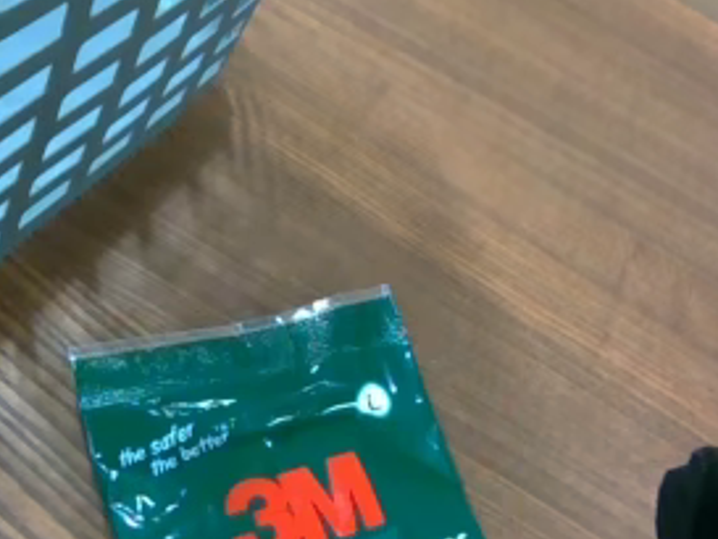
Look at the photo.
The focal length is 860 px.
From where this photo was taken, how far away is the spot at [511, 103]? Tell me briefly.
Along the camera's viewing axis, the spot at [511, 103] is 0.522m out.

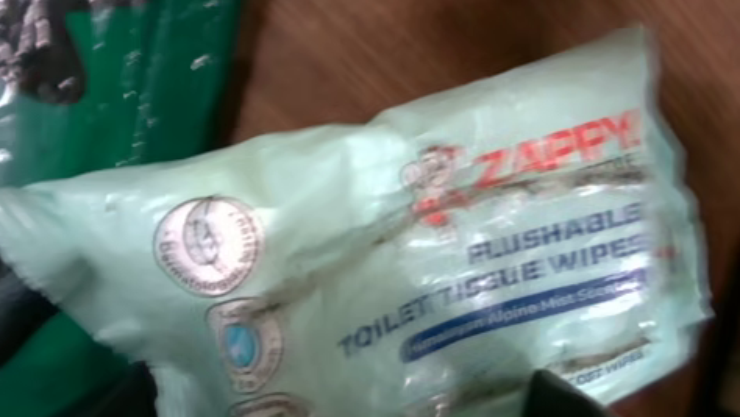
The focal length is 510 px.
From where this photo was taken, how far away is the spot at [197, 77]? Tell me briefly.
Along the camera's viewing axis, the spot at [197, 77] is 0.091m out.

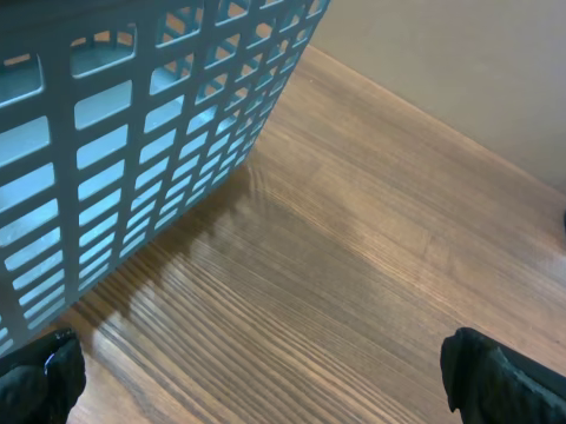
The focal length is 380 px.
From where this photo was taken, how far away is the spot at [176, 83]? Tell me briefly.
Along the camera's viewing axis, the spot at [176, 83] is 0.188m out.

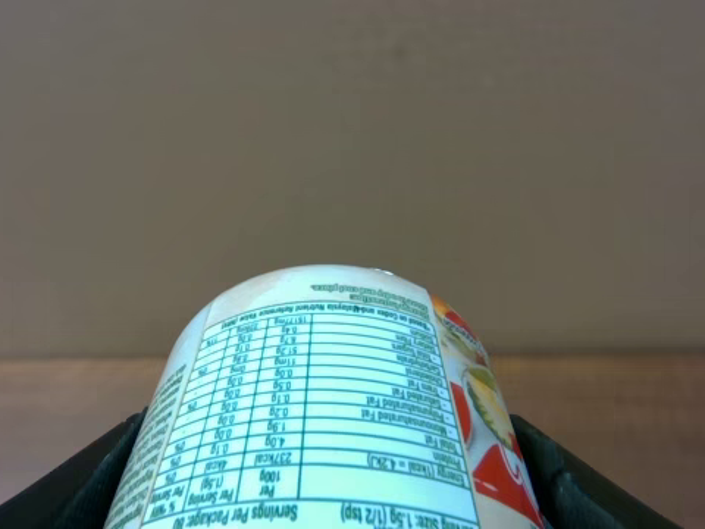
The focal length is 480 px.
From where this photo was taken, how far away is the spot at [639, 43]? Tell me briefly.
Along the camera's viewing axis, the spot at [639, 43] is 0.217m out.

